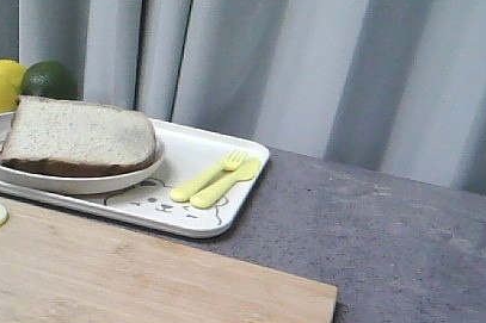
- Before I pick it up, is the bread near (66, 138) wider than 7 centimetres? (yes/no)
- yes
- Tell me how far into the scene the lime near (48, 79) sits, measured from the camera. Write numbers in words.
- seventy-one centimetres
